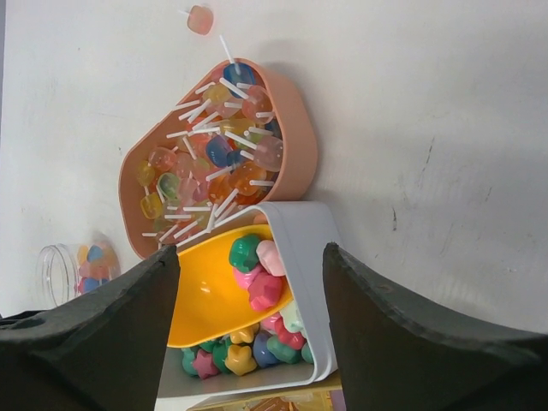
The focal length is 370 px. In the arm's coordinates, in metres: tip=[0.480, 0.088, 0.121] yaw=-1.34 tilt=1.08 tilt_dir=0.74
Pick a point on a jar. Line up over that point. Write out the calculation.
Jar: pixel (77, 267)
Where the gripper would land: (364, 237)
Offset right in the picture: about -0.315 m
Offset up in the picture: about -0.046 m
Picture right, in the arm's axes = (cos(yaw), sin(yaw)) = (cos(-1.34), sin(-1.34)) = (0.229, -0.973)
Picture up, in the arm's axes = (-sin(yaw), cos(yaw)) = (0.973, 0.229)
Move = offset right * picture right + offset up * picture up = -0.315 * (0.229, -0.973) + (-0.046) * (0.973, 0.229) = (-0.117, 0.296) m
New position = tip + move = (0.480, 0.088) + (-0.117, 0.296) = (0.363, 0.384) m
Distance to move = sqrt((-0.117)^2 + 0.296^2) = 0.318 m
Lined up already (within 0.02 m)? 0.318 >= 0.02, so no
